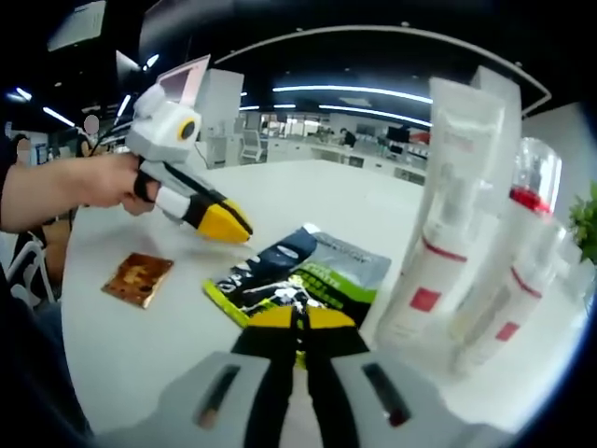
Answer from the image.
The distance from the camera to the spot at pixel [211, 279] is 6.1 in.
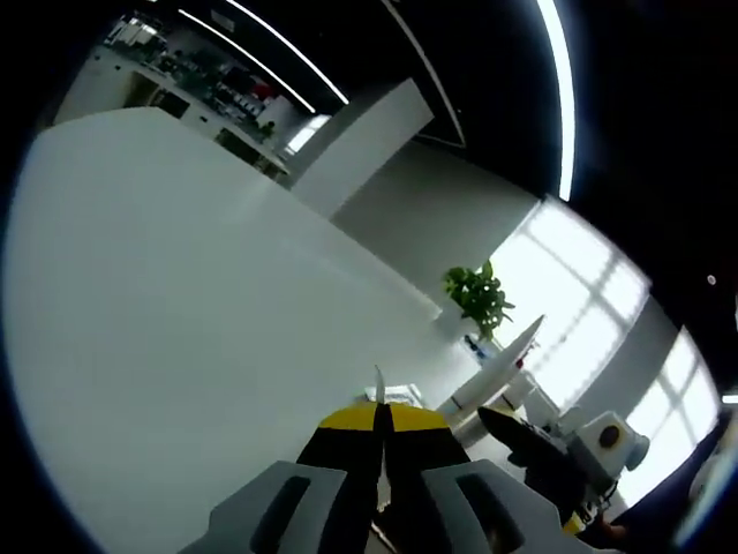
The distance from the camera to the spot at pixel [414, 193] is 121.0 in.
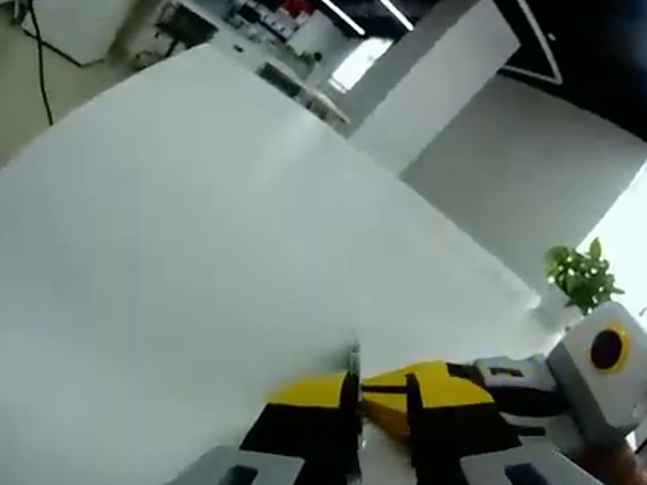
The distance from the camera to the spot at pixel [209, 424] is 3.6 in.
